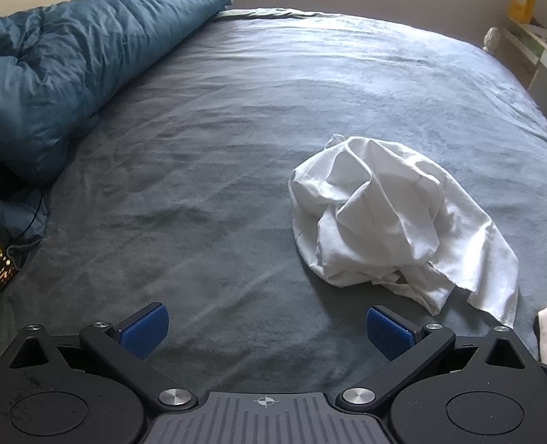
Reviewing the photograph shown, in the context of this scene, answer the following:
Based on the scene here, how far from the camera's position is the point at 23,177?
0.532m

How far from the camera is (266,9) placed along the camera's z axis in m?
1.169

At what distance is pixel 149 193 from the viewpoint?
0.591 m

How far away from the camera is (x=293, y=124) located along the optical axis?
2.270 feet

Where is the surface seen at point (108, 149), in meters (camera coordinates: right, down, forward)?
(-0.405, -0.183, 0.674)

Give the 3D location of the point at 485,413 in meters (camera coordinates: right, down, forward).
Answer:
(0.046, 0.041, 0.046)

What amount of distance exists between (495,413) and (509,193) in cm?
75.5

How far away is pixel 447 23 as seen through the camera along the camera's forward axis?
4.811 feet

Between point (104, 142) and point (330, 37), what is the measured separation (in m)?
0.837

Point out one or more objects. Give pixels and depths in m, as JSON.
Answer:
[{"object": "grey bed", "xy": [224, 148], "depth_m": 0.654}, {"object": "bunched blue duvet", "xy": [38, 86], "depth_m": 0.496}, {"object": "crumpled white garment", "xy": [390, 214], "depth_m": 0.435}]

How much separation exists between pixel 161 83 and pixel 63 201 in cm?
45.1

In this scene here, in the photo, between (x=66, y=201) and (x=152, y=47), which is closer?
(x=66, y=201)

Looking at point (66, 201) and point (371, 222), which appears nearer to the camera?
point (371, 222)

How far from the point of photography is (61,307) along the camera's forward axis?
45.4 cm

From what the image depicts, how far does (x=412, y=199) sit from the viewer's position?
492 mm

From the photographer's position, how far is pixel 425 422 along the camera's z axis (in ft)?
0.158

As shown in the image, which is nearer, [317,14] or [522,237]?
[522,237]

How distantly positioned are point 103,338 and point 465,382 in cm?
10.4
